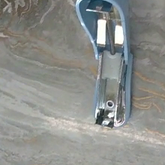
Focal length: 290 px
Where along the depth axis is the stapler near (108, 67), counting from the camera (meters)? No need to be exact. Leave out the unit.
0.20
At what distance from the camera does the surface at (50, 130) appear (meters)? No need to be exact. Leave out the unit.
0.25
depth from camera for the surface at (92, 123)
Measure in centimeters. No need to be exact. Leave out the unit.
23
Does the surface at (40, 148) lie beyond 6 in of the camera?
Yes
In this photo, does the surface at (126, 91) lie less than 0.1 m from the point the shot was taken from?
No
